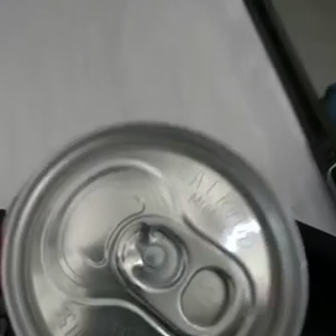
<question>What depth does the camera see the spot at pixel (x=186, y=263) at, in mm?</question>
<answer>~75 millimetres</answer>
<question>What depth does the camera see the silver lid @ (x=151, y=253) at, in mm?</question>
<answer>~74 millimetres</answer>
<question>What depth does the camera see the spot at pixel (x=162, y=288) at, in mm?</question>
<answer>~72 millimetres</answer>
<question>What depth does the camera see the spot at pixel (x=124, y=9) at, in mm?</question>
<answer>~248 millimetres</answer>
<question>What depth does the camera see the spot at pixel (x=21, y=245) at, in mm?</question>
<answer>~68 millimetres</answer>
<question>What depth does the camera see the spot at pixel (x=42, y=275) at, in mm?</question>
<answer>~68 millimetres</answer>
